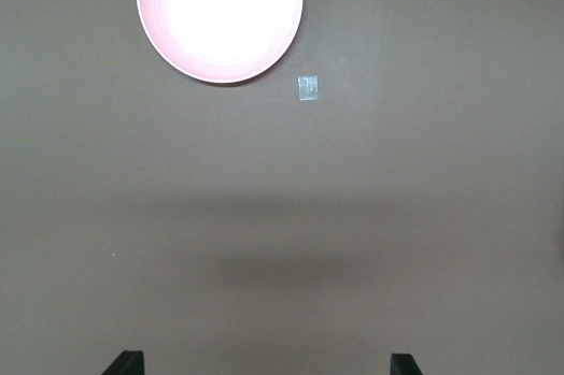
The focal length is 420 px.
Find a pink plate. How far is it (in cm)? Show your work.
Location: (217, 8)
Endpoints: (139, 12), (301, 12)
Apparent size = 301 − 139 = 162 px
Real size ≈ 19.5 cm
Distance = focal length × real size / apparent size = 420 × 19.5 / 162 = 50.6 cm
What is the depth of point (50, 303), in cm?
58.9
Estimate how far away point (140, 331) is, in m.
0.60
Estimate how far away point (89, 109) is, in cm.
54.0
